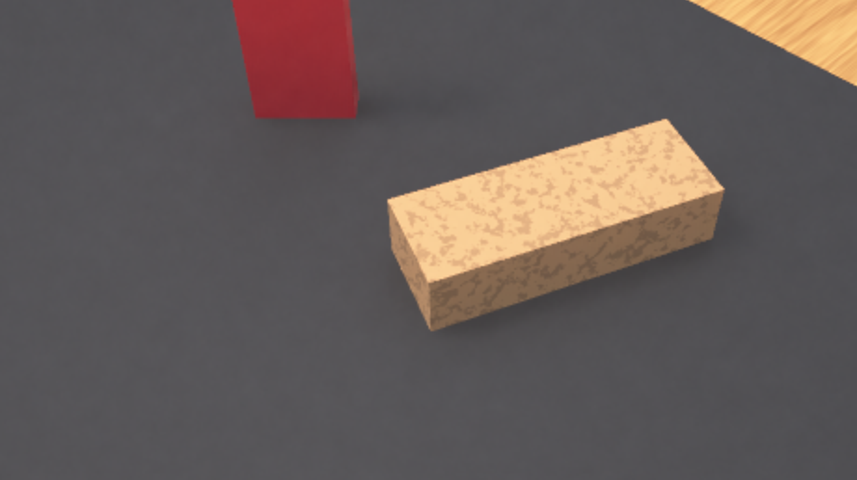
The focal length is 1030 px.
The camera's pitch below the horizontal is 48 degrees.
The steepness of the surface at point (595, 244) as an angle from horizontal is 90 degrees.
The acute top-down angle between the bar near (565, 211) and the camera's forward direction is 71 degrees.
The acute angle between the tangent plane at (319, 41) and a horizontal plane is 90 degrees.
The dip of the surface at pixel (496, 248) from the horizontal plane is 0 degrees.
